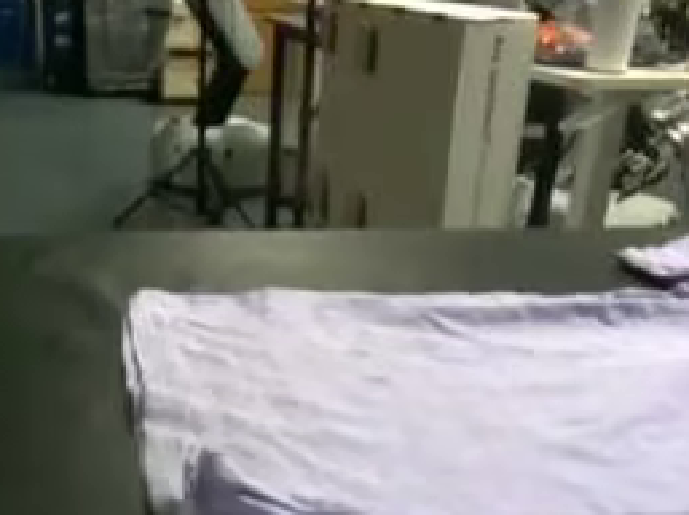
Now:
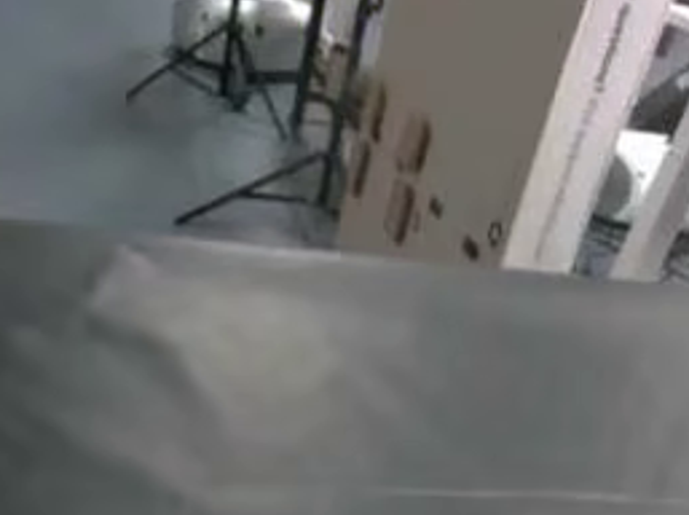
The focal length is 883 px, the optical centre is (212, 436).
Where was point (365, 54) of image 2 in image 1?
[311, 151]
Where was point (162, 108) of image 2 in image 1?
[146, 225]
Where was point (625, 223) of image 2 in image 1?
hidden
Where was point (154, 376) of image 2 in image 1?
[75, 299]
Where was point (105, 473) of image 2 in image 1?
[40, 340]
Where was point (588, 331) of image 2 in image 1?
[390, 256]
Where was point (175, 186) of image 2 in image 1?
hidden
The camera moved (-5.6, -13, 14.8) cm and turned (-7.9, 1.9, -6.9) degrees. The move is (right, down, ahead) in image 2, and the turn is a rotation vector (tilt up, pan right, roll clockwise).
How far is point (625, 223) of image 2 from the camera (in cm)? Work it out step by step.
Same point in image 1: hidden, so can't triangulate
Depth ≈ 260.1 cm
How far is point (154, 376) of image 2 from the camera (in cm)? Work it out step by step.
Same point in image 1: (75, 299)
Lens distortion: small
Without the rotation = (75, 299) rotated by (7.9, -1.9, 6.9) degrees = (66, 152)
Shift in y = 152 - 376 = -224 px
Pixels from centre = 152 - 436 = -284 px
Depth = (focal length × move down - pixels from centre × move ahead) / shift = (883 × (-13) - (-284) × 14.8) / (-224) = (-11479 - (-4203.2)) / (-224) = -7275.8 / (-224) = 32.5 cm
